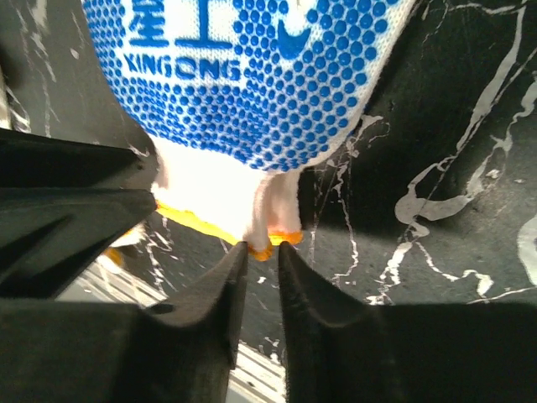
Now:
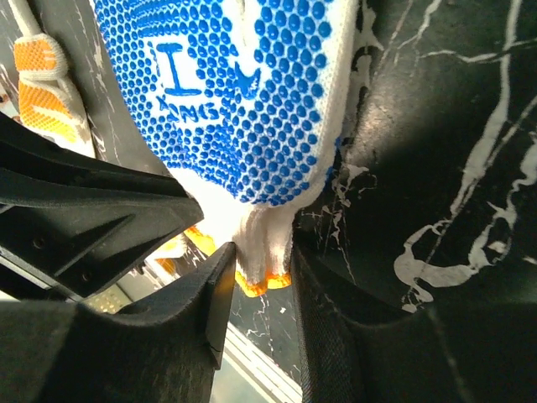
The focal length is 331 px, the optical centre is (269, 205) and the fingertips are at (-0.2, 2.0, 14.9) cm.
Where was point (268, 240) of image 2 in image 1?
[272, 205]
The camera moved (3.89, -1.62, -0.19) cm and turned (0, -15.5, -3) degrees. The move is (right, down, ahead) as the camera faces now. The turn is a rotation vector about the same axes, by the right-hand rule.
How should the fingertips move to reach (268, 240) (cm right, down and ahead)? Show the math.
In image 1: (272, 205)
Lens distortion: small
Without the rotation = (272, 205) rotated by (0, 15.5, 3) degrees = (364, 208)
Disparity in x = 364 − 268 = 96 px
Pixels from centre = 364 − 269 = 95 px
Depth = (focal length × move right − pixels from centre × move ahead) ÷ disparity = (331 × 3.89 − 95 × (-0.19)) ÷ 96 = (1287.59 − (-18.05)) ÷ 96 = 1305.64 ÷ 96 = 13.6 cm
Right of the camera = (x − centre x) × depth ÷ focal length = (268 − 269) × 13.6 ÷ 331 = 0.0 cm
Down from the camera = (y − centre y) × depth ÷ focal length = (240 − 205) × 13.6 ÷ 331 = 1.4 cm
Offset = (right, down, depth) − fingertips = (0.0, 1.4, 13.6) − (-0.2, 2.0, 14.9) = (0.2, -0.6, -1.3) cm
Between the fingers? maybe
